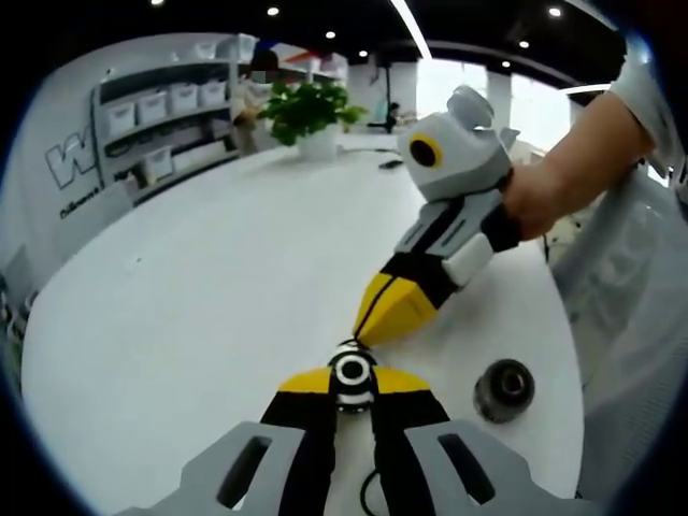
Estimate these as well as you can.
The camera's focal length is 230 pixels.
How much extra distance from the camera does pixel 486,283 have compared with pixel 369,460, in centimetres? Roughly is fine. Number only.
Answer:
11
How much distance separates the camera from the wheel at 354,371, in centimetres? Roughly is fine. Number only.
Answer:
12
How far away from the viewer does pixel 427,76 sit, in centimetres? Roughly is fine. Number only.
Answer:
335
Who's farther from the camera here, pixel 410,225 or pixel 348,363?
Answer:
pixel 410,225
